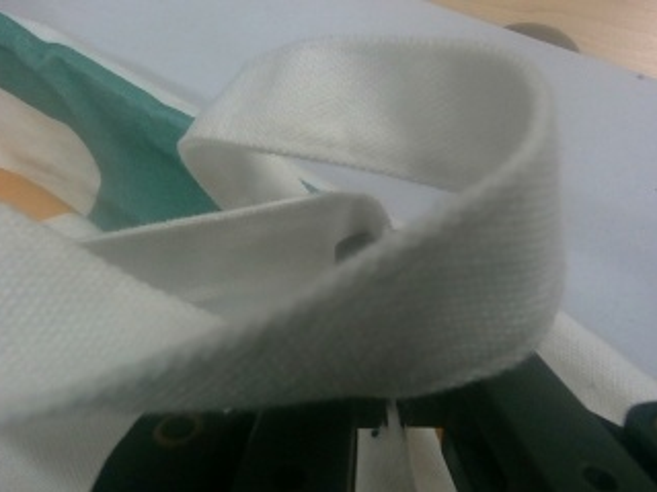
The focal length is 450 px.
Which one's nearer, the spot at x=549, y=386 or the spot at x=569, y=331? the spot at x=549, y=386
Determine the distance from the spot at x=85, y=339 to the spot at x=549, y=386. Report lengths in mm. around 67 millimetres
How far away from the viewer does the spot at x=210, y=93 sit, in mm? around 215 millimetres
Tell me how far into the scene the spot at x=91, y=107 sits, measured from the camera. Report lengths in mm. around 198 millimetres
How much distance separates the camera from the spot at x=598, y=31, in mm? around 236 millimetres
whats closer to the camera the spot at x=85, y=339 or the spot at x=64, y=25 the spot at x=85, y=339
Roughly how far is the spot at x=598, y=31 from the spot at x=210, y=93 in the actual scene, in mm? around 209 millimetres
